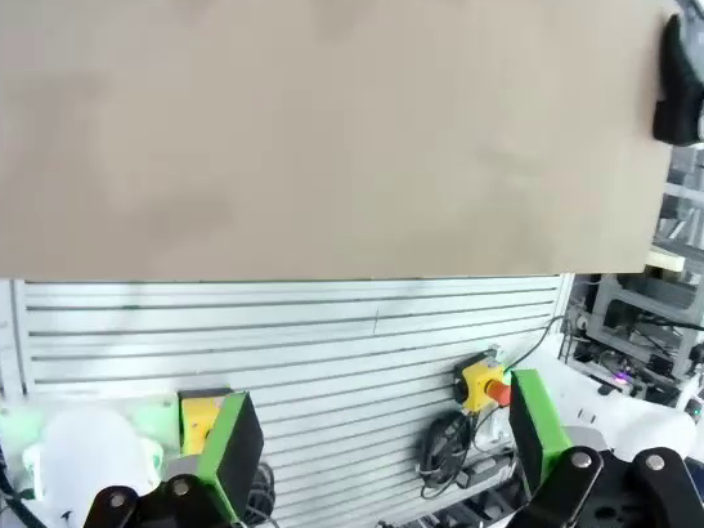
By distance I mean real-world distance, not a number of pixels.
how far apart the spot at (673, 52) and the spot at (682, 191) ~176.5 cm
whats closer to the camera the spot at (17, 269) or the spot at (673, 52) The spot at (17, 269)
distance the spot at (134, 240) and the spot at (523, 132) ~45.7 cm
